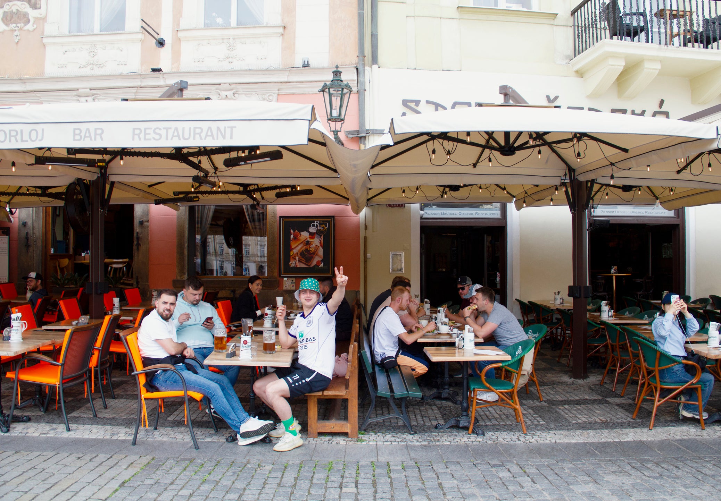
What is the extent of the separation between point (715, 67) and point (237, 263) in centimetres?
1056

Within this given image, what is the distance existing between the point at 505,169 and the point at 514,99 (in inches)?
35.0

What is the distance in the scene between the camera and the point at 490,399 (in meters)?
4.75

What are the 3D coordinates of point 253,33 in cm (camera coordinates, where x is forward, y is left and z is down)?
(885, 213, -433)

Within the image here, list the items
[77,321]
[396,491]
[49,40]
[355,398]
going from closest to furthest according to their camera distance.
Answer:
[396,491]
[355,398]
[77,321]
[49,40]

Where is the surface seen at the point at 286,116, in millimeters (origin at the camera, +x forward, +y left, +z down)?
(3486, 581, -1054)

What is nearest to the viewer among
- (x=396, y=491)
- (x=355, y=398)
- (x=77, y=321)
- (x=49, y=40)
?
(x=396, y=491)

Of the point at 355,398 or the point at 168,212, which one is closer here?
the point at 355,398

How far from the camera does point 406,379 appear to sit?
4645 mm

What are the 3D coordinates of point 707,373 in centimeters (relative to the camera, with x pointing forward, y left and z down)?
(459, -358, 127)

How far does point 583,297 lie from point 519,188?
8.05 feet

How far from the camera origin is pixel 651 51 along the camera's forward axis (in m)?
8.44

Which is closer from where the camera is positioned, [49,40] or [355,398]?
[355,398]

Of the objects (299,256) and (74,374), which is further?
(299,256)

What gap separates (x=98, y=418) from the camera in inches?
180

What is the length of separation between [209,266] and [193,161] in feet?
16.1

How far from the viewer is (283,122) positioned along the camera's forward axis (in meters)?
3.49

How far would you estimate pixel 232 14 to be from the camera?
916 centimetres

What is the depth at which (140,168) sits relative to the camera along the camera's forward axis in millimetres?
5906

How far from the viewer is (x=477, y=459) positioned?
3729 millimetres

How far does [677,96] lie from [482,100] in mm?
4155

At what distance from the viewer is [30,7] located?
932 cm

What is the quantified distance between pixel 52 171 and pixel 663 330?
7.35 meters
